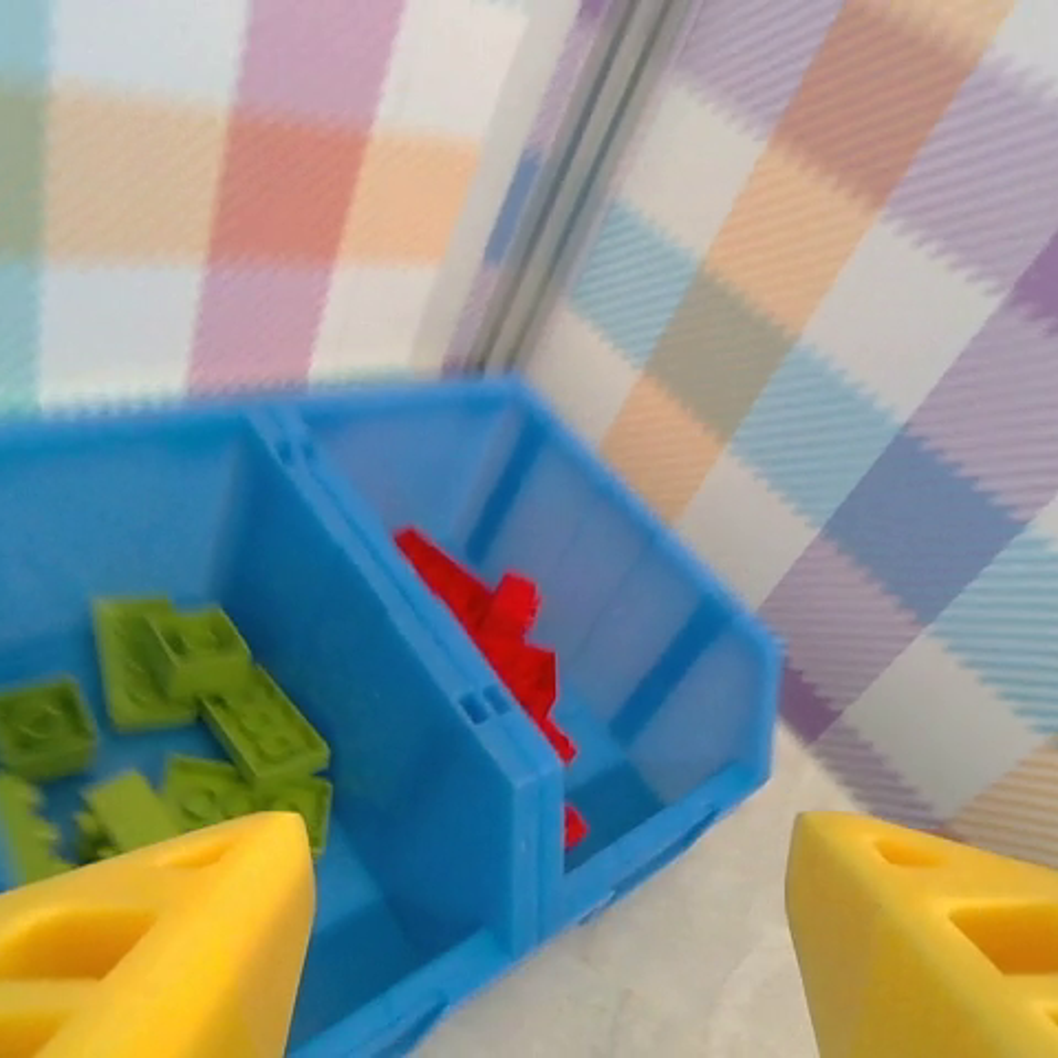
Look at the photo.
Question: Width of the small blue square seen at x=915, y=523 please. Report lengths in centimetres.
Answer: Around 8.4 centimetres

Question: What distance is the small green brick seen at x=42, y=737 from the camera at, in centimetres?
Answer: Around 31.4 centimetres

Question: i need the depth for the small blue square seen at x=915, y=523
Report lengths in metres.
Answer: Around 0.519 metres

